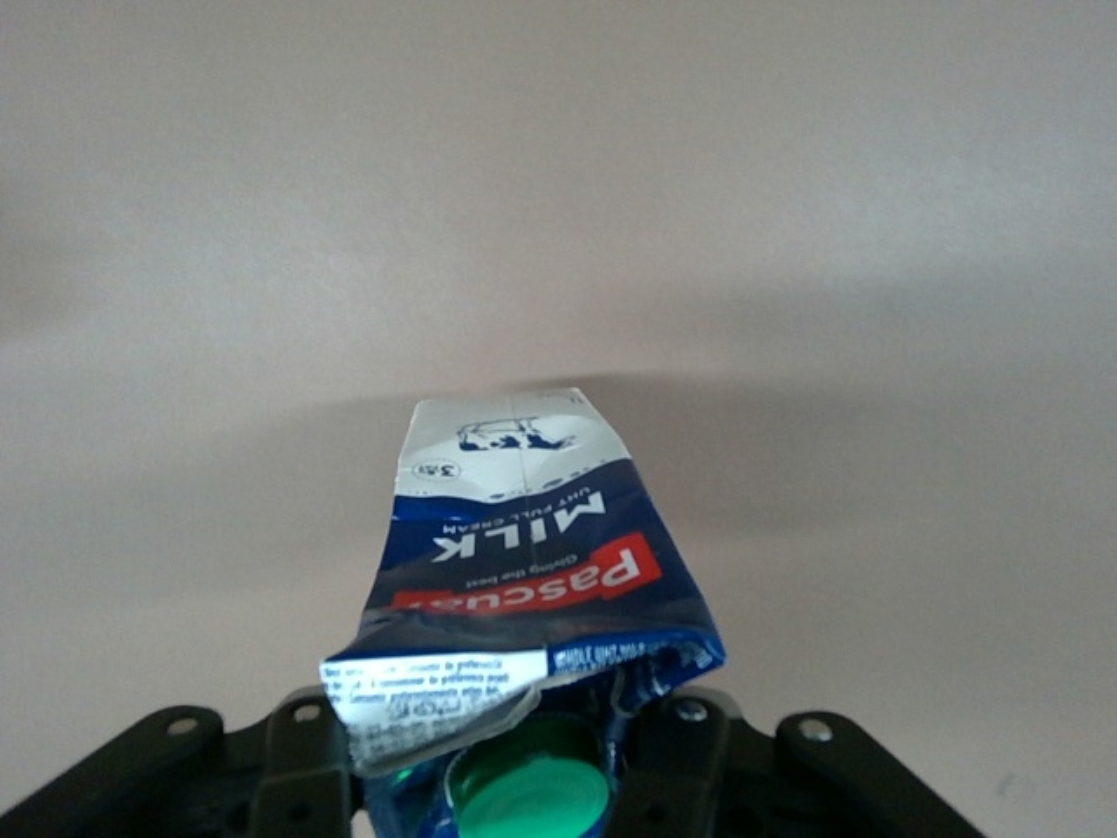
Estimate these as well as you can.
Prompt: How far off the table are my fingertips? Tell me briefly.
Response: I'd estimate 25.2 cm.

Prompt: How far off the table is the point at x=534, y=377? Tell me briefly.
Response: It's 0.0 cm up.

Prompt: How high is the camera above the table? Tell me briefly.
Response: The camera is at 40.0 cm.

